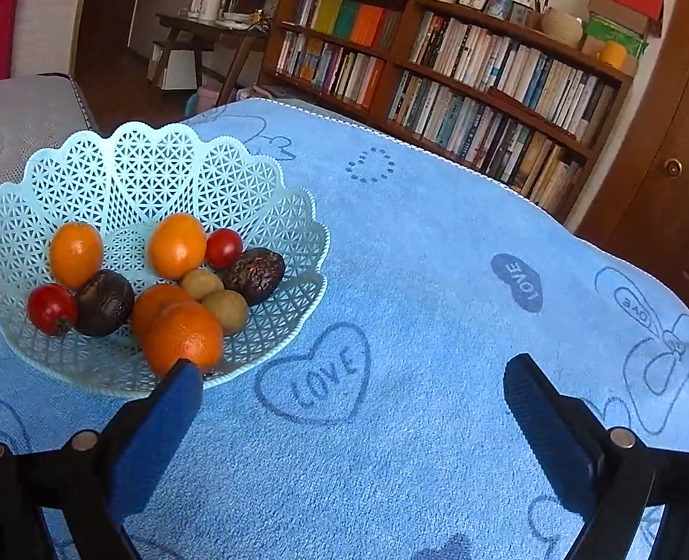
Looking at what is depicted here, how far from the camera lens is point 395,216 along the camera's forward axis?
369 mm

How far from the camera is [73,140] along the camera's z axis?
0.673 feet

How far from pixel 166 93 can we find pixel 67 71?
1.05 metres

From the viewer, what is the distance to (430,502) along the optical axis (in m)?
0.17

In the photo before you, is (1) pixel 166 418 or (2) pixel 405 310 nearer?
(1) pixel 166 418

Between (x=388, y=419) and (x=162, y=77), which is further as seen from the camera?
(x=162, y=77)

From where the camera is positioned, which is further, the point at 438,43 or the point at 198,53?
the point at 198,53

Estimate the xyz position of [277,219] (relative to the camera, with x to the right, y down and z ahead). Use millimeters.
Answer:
(-48, -42, 261)

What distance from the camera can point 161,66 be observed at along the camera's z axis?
91.82 inches

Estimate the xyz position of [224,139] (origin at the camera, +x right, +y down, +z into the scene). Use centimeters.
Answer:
(-9.4, -10.7, 26.6)

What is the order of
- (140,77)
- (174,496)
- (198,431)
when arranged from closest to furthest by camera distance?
(174,496) → (198,431) → (140,77)

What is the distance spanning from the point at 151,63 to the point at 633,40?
3.30 m

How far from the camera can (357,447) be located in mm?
188

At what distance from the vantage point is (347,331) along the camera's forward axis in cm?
24.6

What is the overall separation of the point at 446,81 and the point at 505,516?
4.300 feet

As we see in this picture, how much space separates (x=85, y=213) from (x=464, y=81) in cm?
128.3

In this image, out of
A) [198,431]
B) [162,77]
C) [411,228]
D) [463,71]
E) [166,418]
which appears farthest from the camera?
[162,77]

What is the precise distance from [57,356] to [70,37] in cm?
357.6

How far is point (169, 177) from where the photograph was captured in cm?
26.5

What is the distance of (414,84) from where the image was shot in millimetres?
1280

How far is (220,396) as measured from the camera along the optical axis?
0.19m

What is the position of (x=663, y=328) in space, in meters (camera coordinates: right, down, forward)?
(0.418, 0.074, 0.362)

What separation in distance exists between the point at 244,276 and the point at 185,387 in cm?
12.5
